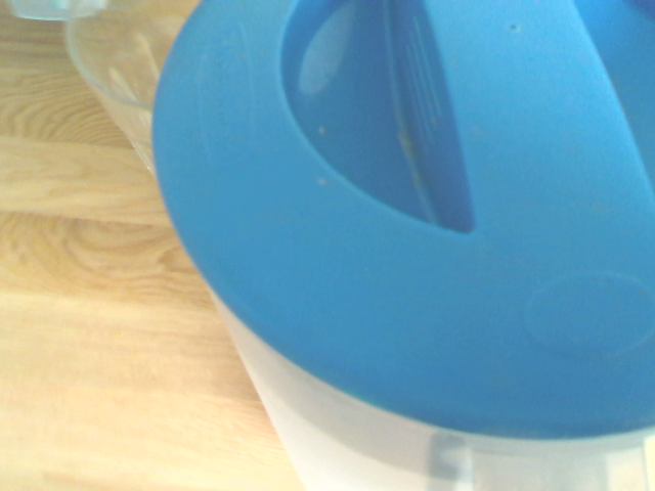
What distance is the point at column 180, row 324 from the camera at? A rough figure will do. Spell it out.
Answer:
Thirty-nine centimetres
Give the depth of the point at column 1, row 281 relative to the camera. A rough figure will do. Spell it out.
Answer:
Thirty-nine centimetres
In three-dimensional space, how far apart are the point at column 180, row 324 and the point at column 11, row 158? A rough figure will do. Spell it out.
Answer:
Sixteen centimetres
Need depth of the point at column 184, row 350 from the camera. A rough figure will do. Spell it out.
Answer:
Thirty-nine centimetres
